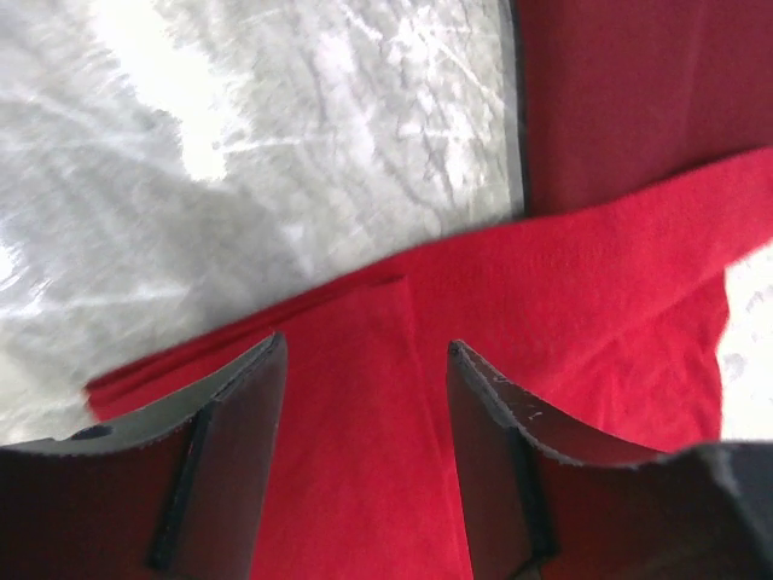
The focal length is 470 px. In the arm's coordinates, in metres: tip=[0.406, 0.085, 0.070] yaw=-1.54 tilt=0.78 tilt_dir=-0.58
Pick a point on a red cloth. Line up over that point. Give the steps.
Red cloth: at (597, 305)
Where the gripper would land: (307, 304)
Offset right in the image ≈ 0.131 m
Offset up in the image ≈ -0.008 m
Image right, in the arm's axes = (cos(yaw), sin(yaw)) = (cos(-1.54), sin(-1.54)) = (0.031, -1.000)
Image up, in the arm's axes = (-sin(yaw), cos(yaw)) = (1.000, 0.031)
Move = offset right · image right + offset up · image up = 0.131 · (0.031, -1.000) + (-0.008) · (1.000, 0.031) = (-0.004, -0.131) m
New position = tip + move = (0.406, 0.085) + (-0.004, -0.131) = (0.402, -0.046) m
Distance to move = √((-0.004)² + (-0.131)²) = 0.131 m
Lined up before moving (within 0.02 m)? 0.131 ≥ 0.02, so no
